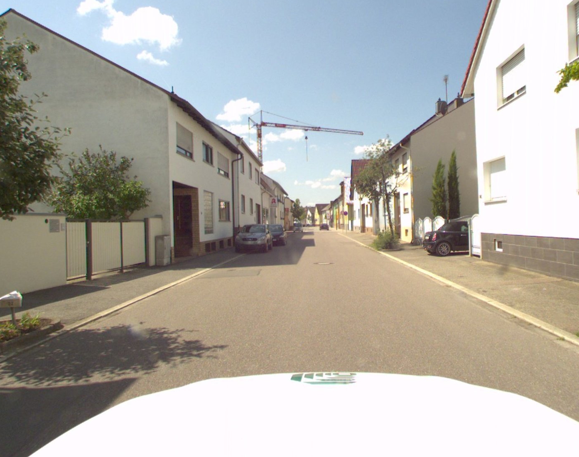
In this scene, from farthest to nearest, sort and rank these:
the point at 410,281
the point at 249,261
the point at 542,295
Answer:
the point at 249,261 → the point at 410,281 → the point at 542,295

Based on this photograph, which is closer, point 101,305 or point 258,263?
point 101,305

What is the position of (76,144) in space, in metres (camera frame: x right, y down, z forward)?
(-8.39, -3.32, 16.60)

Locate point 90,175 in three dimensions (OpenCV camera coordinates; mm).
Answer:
(-7086, -1894, 15038)

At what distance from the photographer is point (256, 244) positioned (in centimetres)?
2231

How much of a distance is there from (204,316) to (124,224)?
8.09 metres

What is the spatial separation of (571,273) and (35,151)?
1056 centimetres

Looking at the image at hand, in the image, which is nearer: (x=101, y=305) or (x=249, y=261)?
(x=101, y=305)

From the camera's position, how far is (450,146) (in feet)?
81.2

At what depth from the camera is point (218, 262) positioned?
1729cm

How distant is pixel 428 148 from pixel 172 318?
2203cm

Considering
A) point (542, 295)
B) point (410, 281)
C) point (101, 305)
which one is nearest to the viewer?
point (542, 295)

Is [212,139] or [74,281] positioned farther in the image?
[212,139]

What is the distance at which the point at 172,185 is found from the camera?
650 inches

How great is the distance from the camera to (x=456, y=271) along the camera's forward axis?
36.8ft

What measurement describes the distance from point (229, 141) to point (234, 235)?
6.46m

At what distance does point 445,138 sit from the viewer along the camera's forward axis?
2475 cm

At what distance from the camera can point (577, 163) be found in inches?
326

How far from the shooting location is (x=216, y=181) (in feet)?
77.3

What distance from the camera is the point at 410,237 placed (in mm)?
26021

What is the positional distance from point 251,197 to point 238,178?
628cm

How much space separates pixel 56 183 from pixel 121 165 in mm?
10039

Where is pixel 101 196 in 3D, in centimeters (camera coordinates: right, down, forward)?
(-682, -115, 1531)
